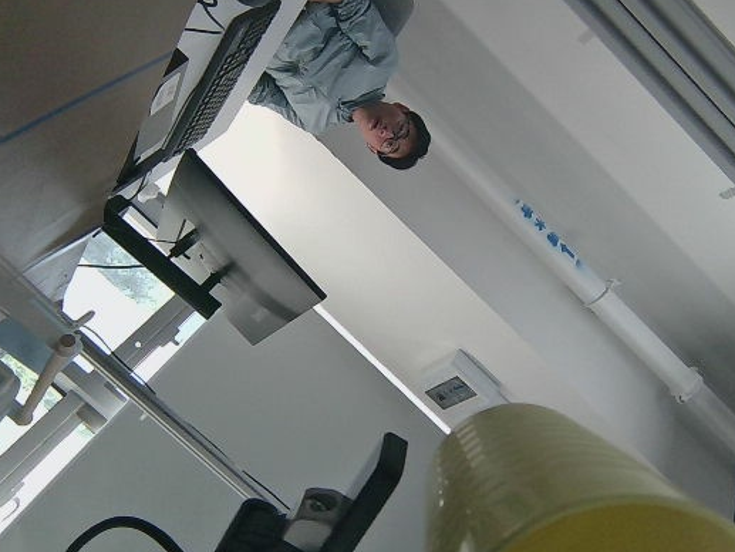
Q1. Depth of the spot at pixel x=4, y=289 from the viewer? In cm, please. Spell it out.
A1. sixty-one centimetres

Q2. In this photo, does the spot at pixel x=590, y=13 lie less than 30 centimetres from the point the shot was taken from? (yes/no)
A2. no

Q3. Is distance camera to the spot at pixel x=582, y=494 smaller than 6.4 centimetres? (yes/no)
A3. no

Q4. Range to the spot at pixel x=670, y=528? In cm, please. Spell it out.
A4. sixteen centimetres

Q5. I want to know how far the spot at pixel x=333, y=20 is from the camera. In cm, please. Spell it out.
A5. one hundred ninety-five centimetres

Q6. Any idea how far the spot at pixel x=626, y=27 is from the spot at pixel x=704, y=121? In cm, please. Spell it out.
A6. ten centimetres

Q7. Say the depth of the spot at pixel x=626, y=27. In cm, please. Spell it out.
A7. forty-nine centimetres

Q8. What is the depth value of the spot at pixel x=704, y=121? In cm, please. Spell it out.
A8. fifty-one centimetres

